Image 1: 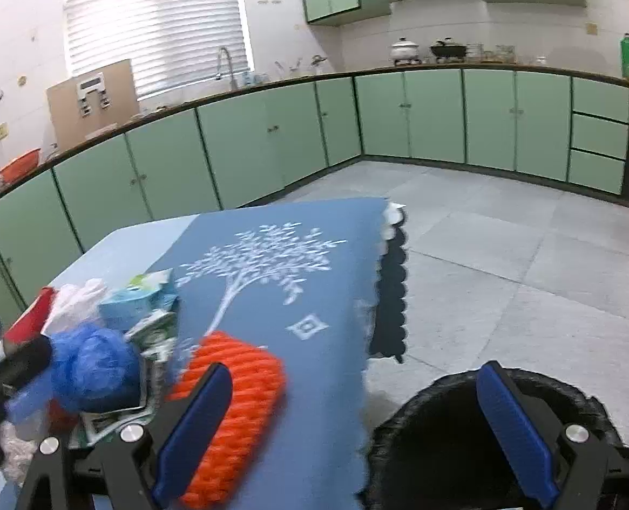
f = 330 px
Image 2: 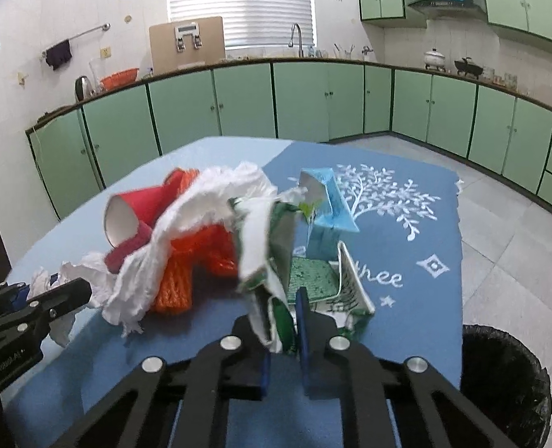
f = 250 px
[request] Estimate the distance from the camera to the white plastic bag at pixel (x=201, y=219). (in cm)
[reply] 16.4 centimetres
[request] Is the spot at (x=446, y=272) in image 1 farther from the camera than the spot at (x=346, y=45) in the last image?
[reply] No
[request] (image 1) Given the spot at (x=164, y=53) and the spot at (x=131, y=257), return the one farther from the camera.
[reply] The spot at (x=164, y=53)
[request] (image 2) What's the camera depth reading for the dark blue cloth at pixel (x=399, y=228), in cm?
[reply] 24.8 centimetres
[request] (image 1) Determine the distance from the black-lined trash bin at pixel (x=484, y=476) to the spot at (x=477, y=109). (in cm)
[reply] 205.9 centimetres
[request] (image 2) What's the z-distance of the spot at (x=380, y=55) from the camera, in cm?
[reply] 237.8 centimetres
